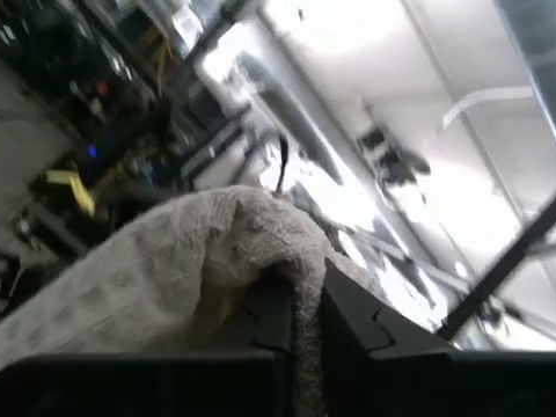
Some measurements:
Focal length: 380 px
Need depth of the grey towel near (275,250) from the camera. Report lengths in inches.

Maybe 3.3 in.

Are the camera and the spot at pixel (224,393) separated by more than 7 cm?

no

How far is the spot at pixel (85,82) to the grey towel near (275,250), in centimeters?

approx 556.2 cm

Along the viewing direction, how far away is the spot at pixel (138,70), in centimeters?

About 472.4 cm.

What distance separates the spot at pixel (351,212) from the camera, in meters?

The depth is 4.847 m.

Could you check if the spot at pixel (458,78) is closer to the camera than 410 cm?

yes

